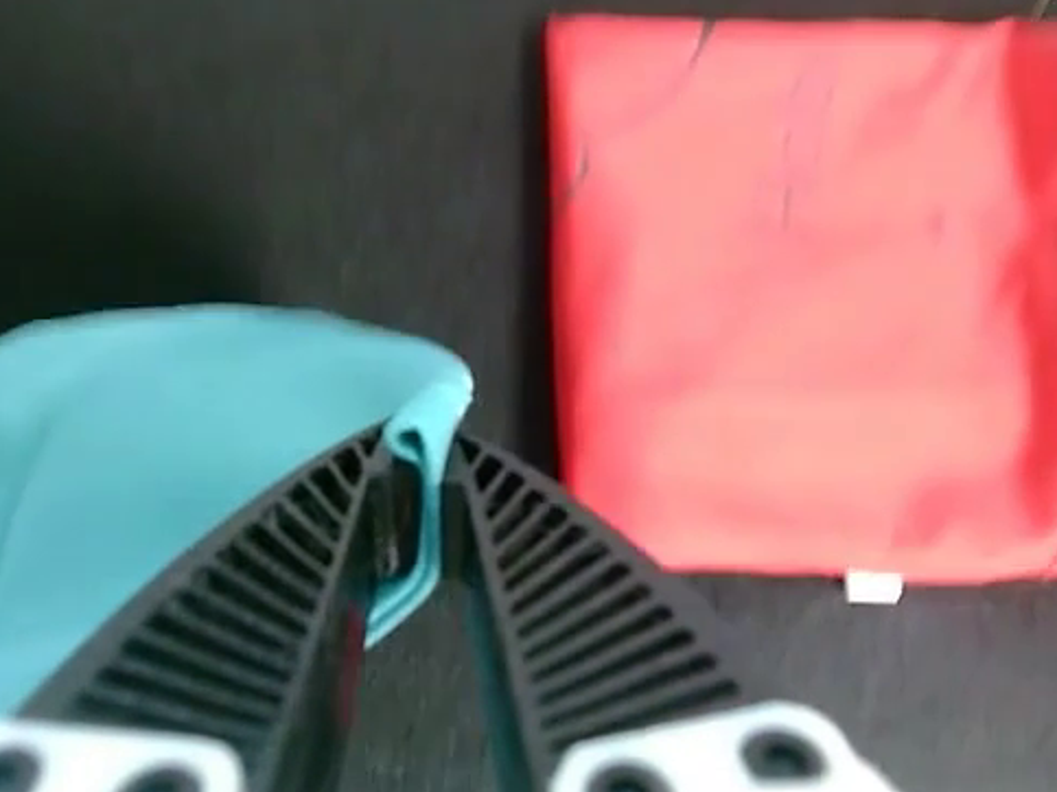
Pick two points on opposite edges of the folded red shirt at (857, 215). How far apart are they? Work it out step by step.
Real size ≈ 15.4 cm
Opposite edges: (857, 22), (857, 569)
Size in pixels = 569 - 22 = 547 px
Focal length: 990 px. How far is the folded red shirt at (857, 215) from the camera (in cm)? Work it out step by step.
Distance = focal length × real size / size in pixels = 990 × 15.4 / 547 = 27.9 cm
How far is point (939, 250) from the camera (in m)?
0.277
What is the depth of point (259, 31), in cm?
29.2
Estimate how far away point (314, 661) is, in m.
0.092
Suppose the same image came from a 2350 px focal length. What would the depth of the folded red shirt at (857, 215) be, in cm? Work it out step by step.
Distance = focal length × real size / size in pixels = 2350 × 15.4 / 547 = 66.2 cm
